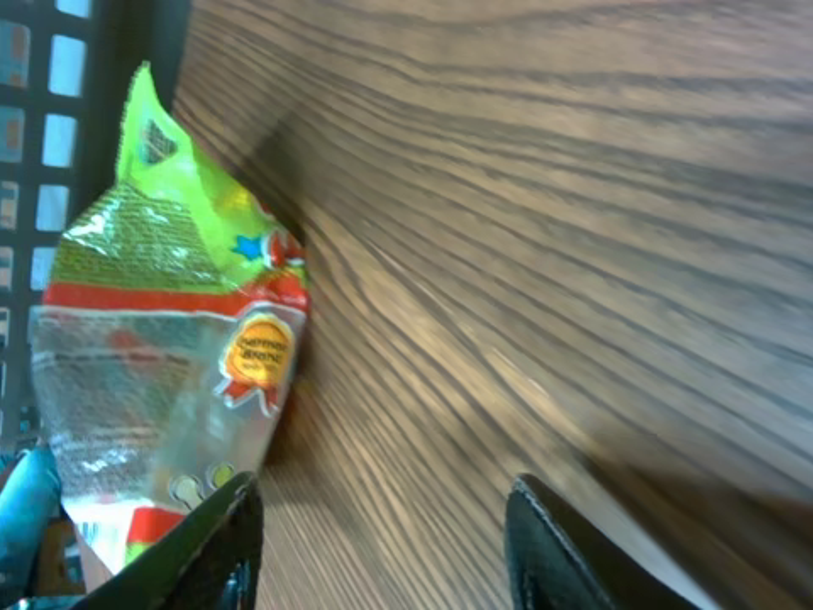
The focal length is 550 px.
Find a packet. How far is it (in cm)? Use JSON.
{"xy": [170, 319], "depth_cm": 17.3}
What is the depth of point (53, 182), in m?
0.276
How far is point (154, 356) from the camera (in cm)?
16.8
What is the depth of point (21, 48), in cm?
23.9
